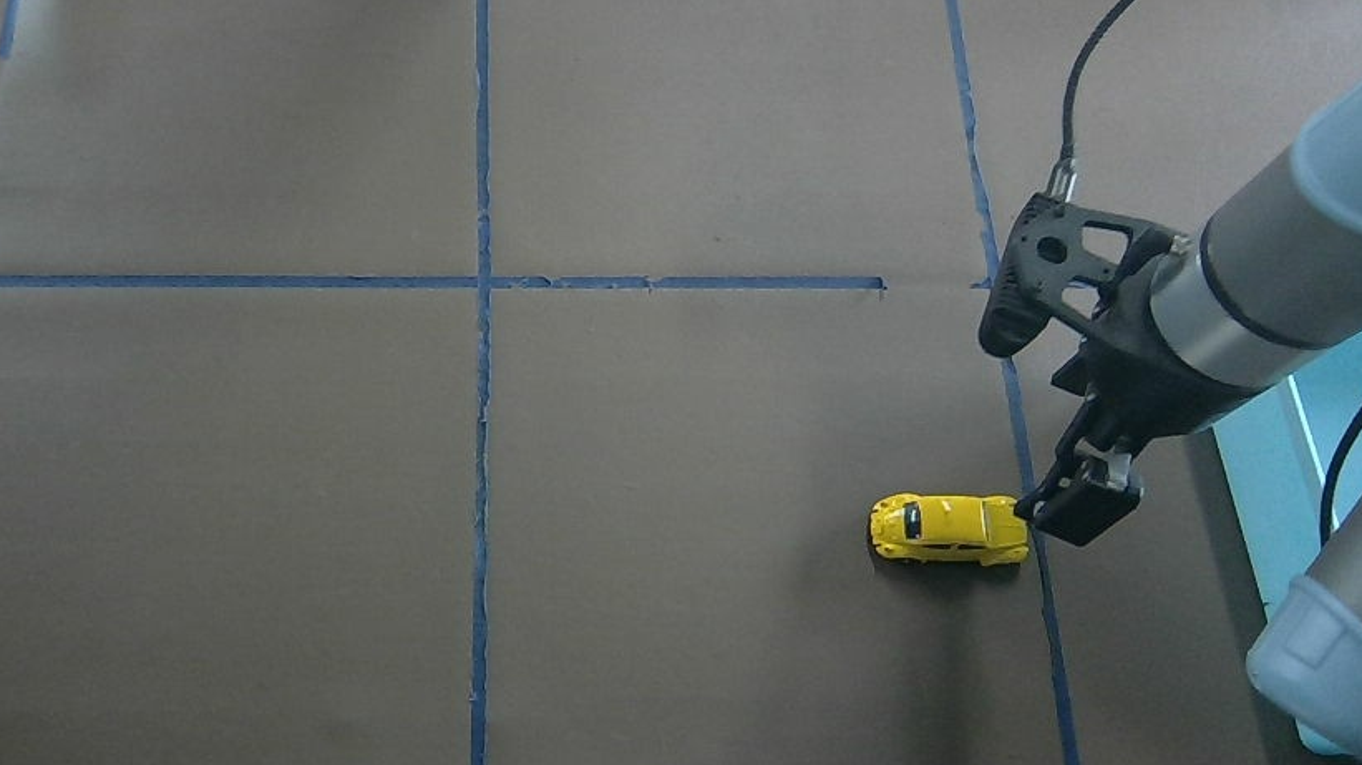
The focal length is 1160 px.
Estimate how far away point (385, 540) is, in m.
0.825
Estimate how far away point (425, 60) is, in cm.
97.5
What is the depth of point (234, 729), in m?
0.778
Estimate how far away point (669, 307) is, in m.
0.893
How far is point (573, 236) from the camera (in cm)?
91.0
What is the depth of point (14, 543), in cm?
82.2
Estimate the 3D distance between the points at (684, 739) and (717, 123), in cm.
48.9
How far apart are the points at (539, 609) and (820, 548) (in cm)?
20.4
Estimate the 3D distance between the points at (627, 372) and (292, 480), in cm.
26.1
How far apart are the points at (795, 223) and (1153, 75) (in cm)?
34.6
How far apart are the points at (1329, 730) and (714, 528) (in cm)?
42.3
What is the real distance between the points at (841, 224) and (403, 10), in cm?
40.8
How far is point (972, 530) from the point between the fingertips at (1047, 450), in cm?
11.3
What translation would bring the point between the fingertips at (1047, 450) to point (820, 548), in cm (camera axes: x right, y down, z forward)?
-10.1, 7.3, 12.9
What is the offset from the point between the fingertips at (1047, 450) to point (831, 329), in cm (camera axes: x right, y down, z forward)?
-7.5, -8.8, 19.4
